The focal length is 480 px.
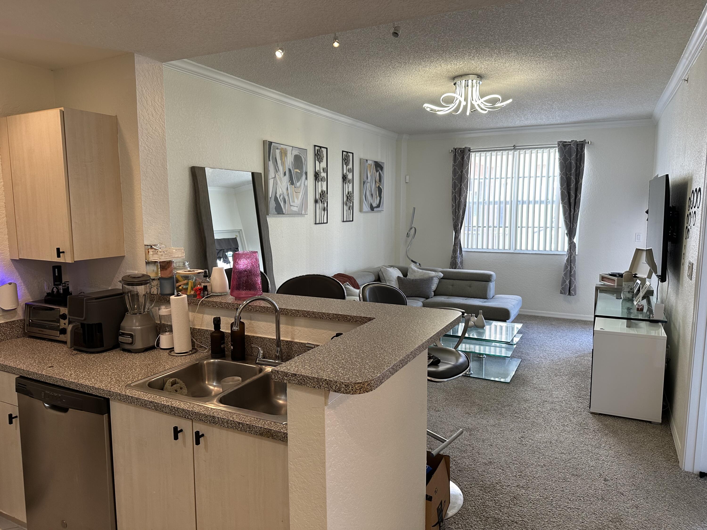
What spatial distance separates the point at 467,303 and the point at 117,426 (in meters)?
4.60

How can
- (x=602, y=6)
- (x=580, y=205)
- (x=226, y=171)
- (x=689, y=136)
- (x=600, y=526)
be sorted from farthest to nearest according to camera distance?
(x=580, y=205) > (x=226, y=171) > (x=689, y=136) > (x=602, y=6) > (x=600, y=526)

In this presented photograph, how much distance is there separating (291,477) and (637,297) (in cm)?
371

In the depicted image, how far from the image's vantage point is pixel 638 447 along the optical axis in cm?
306

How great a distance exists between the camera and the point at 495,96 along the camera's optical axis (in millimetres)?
4469

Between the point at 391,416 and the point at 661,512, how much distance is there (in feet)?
5.90

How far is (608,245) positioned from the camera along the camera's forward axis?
6.50 m

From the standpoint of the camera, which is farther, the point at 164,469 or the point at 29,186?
the point at 29,186

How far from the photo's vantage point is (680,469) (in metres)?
2.80

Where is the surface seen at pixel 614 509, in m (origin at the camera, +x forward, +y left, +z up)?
(2.43, -1.33, -1.25)

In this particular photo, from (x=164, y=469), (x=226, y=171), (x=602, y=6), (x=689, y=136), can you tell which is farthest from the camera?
(x=226, y=171)

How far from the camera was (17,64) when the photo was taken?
8.70 ft

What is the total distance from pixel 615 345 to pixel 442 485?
195cm

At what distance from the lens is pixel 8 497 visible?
2293mm

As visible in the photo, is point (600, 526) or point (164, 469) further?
point (600, 526)

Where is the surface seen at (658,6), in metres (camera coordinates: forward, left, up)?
(2.73, -1.75, 1.48)

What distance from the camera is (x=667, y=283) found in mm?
4176

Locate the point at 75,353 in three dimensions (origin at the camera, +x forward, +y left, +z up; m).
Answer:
(2.38, 1.39, -0.44)

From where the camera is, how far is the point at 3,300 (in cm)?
259

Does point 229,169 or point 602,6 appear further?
point 229,169

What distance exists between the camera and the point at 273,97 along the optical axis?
4676 mm

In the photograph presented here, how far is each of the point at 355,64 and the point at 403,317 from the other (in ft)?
8.29

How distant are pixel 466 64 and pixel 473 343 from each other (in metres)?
2.40
